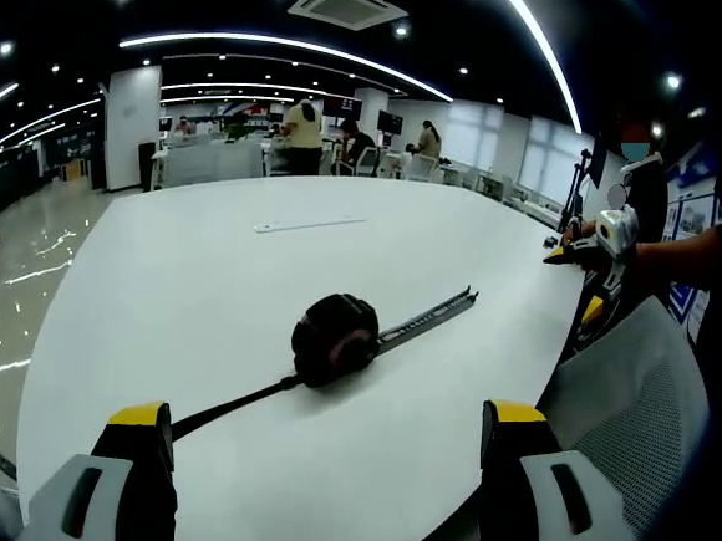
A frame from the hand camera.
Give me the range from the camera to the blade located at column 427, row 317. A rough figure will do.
Approx. 37 centimetres.
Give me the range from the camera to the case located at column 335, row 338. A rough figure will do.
Approx. 22 centimetres.
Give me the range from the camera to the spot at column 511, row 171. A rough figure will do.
Approx. 458 centimetres.
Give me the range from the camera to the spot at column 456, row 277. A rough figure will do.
Approx. 52 centimetres.
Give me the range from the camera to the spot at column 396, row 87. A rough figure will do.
Approx. 569 centimetres.
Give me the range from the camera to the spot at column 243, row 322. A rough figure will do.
Approx. 31 centimetres.
